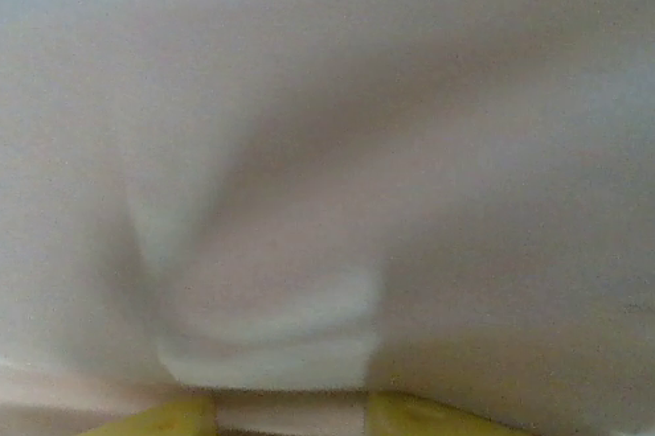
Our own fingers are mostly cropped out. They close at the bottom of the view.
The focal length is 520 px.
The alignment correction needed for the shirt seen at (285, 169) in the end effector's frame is 0.1 cm to the left and 4.3 cm up.
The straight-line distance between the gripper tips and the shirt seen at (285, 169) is 4.5 cm.
